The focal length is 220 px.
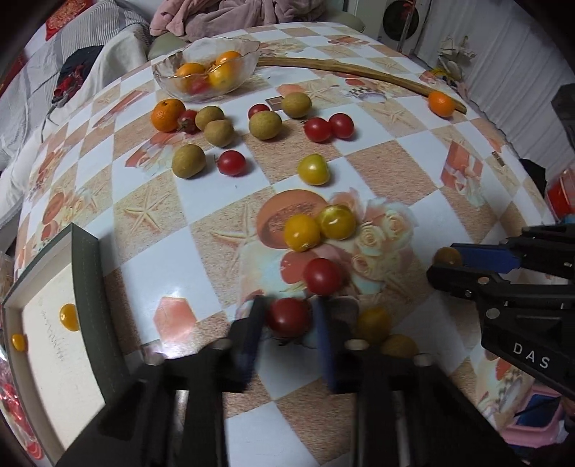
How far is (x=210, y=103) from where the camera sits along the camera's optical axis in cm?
19.5

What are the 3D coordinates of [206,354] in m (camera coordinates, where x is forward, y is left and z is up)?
(0.072, 0.031, -0.041)

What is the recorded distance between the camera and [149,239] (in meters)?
0.140

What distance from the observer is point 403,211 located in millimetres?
152

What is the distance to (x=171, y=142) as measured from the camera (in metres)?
0.175

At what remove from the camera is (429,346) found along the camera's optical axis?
117mm

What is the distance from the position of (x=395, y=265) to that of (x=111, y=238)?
0.716 ft

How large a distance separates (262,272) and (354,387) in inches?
3.42

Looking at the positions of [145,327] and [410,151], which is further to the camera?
[410,151]

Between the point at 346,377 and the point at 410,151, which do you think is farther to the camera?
the point at 410,151

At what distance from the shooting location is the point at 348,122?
16.1cm

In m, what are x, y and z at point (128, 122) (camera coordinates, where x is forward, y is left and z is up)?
(0.193, 0.205, 0.156)

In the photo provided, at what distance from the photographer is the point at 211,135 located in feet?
0.504

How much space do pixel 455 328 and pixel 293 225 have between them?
140 mm

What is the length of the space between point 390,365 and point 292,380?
0.221ft

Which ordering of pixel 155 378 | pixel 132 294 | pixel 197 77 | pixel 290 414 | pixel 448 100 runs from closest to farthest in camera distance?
pixel 155 378, pixel 290 414, pixel 132 294, pixel 197 77, pixel 448 100

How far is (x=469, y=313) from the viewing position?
124mm

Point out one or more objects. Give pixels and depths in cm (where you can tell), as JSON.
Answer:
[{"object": "green-rimmed box", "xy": [86, 287]}, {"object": "red tomato", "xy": [289, 316], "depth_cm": 10.9}]
